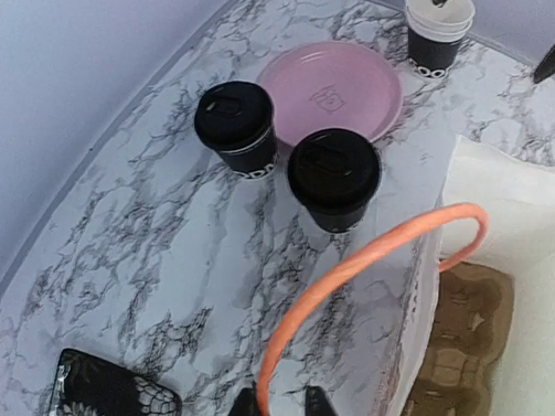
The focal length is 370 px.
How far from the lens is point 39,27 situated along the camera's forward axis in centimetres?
39.8

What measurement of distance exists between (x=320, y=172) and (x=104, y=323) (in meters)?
0.348

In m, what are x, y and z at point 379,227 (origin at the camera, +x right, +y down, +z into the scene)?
(0.119, 0.023, 0.427)

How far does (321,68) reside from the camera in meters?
0.524

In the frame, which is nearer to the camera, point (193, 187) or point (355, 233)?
point (355, 233)

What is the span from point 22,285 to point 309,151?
0.500 metres

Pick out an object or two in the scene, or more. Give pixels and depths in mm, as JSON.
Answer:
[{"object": "lidless cup", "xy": [438, 27], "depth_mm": 386}]

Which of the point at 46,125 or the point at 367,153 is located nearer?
the point at 367,153

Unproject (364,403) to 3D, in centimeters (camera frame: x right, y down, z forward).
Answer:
(9.4, 21.0, 35.7)

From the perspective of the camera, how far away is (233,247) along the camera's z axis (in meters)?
0.453

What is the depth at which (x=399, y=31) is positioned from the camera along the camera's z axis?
54.0 cm

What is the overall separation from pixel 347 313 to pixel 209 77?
41.6 cm

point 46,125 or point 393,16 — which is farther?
point 393,16

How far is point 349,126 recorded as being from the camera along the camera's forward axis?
48.0cm

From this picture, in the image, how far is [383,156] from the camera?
461 millimetres

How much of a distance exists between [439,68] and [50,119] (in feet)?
1.900

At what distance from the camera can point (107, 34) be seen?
498 mm

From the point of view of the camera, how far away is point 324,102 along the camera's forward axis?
0.503 meters
